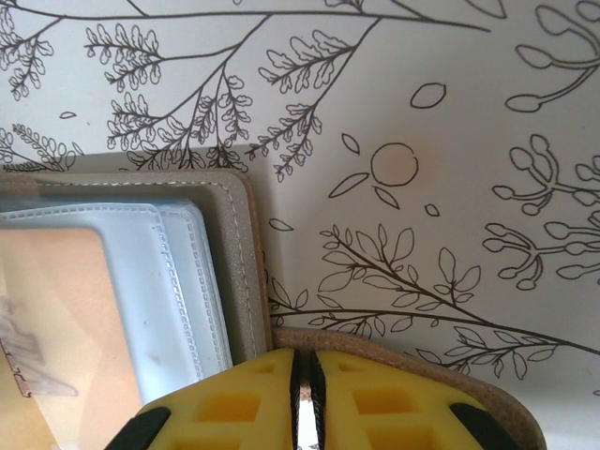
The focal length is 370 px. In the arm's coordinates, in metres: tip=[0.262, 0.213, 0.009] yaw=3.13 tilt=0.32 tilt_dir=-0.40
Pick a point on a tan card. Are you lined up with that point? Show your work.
Tan card: at (66, 355)
Going straight down, the gripper lands at: (307, 364)
Gap right in the image ~ -0.068 m
Gap up in the image ~ -0.004 m
Image right, in the arm's axes = (cos(yaw), sin(yaw)) = (cos(3.13), sin(3.13)) = (-1.000, 0.012)
Image up, in the arm's axes = (-sin(yaw), cos(yaw)) = (-0.012, -1.000)
Move = gap right * image right + gap up * image up = -0.068 * (-1.000, 0.012) + (-0.004) * (-0.012, -1.000) = (0.068, 0.003) m
Goal = tip + move = (0.262, 0.213) + (0.068, 0.003) = (0.330, 0.216) m
Length of the move = sqrt(0.068**2 + 0.003**2) = 0.068 m
Lined up (within 0.02 m)? 0.068 >= 0.02, so no
